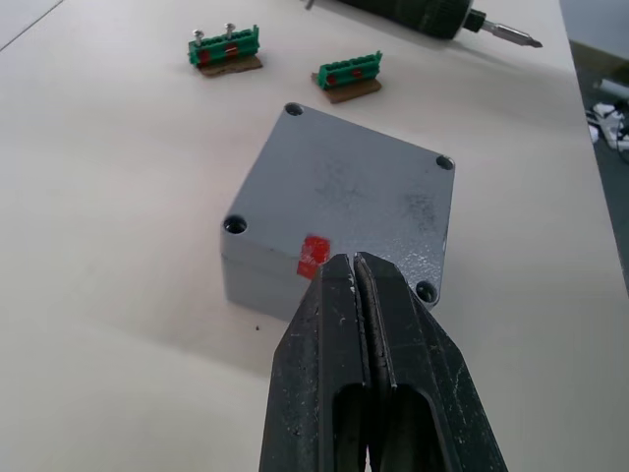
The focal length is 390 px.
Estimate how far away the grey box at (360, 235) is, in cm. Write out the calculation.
Actual span ≈ 7.8 cm
Opposite edges: (238, 193), (442, 264)
Span in pixels = √((442 - 238)² + (264 - 193)²) = 216 px
Depth = focal length × actual span / span in pixels = 390 × 7.8 / 216 = 14.1 cm
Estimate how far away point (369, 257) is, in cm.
8.9
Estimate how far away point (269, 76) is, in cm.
26.4
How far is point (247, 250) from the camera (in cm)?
13.4
